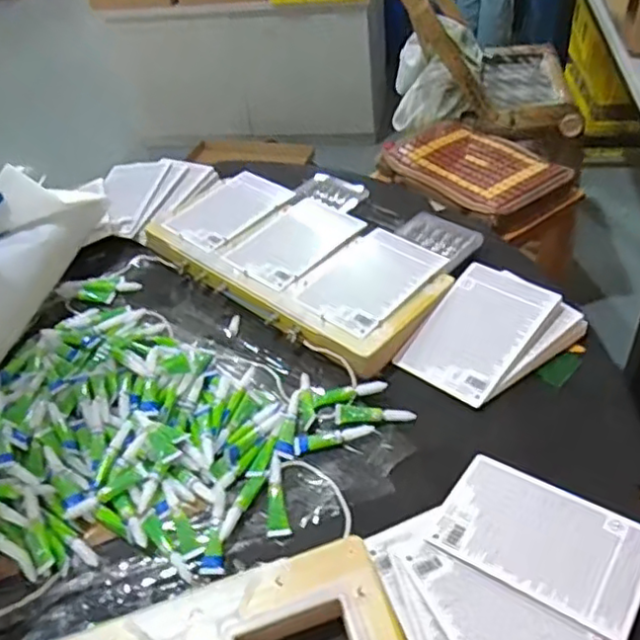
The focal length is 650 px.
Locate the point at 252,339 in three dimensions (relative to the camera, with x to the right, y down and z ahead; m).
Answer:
(-0.082, 0.023, 0.782)

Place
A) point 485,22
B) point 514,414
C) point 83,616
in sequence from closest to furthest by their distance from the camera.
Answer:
point 83,616 → point 514,414 → point 485,22

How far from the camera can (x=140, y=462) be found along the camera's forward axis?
0.636 m

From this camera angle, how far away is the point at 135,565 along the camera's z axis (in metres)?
0.581

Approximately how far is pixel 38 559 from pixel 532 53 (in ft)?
5.690

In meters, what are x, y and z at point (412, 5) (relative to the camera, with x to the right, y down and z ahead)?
(0.196, -0.667, 1.370)

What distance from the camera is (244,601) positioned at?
51.8 centimetres

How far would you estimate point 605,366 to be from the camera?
2.299ft

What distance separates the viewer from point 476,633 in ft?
1.628

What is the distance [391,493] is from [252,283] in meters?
0.323

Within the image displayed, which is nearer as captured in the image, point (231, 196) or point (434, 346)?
point (434, 346)

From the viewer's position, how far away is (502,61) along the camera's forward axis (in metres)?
1.786

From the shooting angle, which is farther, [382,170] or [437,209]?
[382,170]

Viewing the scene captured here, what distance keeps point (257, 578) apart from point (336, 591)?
66 mm

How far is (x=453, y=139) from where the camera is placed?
1.374 metres

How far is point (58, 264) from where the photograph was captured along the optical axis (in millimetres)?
839

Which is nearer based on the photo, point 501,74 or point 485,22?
point 501,74

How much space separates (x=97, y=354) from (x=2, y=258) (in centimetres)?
17.3

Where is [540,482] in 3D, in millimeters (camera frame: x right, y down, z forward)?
(205, 151, 601)

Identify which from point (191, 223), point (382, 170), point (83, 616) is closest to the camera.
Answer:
point (83, 616)

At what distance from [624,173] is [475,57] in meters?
0.959

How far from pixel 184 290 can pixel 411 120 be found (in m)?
0.897

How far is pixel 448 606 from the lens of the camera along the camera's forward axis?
0.515 metres
